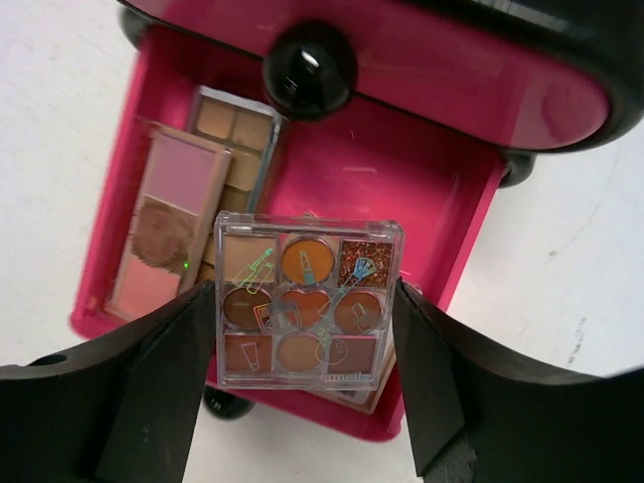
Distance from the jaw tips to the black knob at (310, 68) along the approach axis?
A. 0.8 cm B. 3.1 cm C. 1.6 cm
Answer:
B. 3.1 cm
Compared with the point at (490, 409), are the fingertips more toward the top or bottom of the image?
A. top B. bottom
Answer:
A. top
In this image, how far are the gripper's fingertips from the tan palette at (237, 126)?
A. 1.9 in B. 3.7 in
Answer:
B. 3.7 in
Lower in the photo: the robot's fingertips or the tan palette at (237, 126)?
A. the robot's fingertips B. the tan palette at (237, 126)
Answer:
A. the robot's fingertips
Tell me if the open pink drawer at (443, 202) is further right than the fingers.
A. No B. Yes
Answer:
B. Yes
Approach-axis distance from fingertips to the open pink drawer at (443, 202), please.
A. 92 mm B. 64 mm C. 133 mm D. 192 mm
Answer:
B. 64 mm
